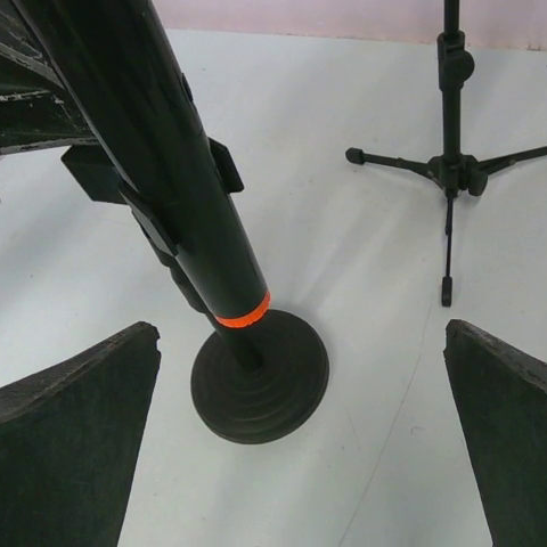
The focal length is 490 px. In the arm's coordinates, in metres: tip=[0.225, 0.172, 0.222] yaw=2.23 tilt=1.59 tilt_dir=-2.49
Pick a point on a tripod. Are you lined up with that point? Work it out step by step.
Tripod: pixel (454, 170)
Where the gripper would land if it went straight down: (389, 515)
Gap right in the picture ≈ 0.090 m
Gap up in the picture ≈ 0.254 m
Picture right, in the arm's axes = (cos(yaw), sin(yaw)) = (cos(2.23), sin(2.23)) = (-0.612, 0.790)
Picture up, in the arm's axes = (-sin(yaw), cos(yaw)) = (-0.790, -0.612)
Move = gap right · picture right + gap up · picture up = 0.090 · (-0.612, 0.790) + 0.254 · (-0.790, -0.612) = (-0.256, -0.084) m
Goal = tip + move = (0.225, 0.172) + (-0.256, -0.084) = (-0.031, 0.088) m
Length of the move = √((-0.256)² + (-0.084)²) = 0.269 m
Lined up (within 0.02 m)? 0.269 ≥ 0.02, so no
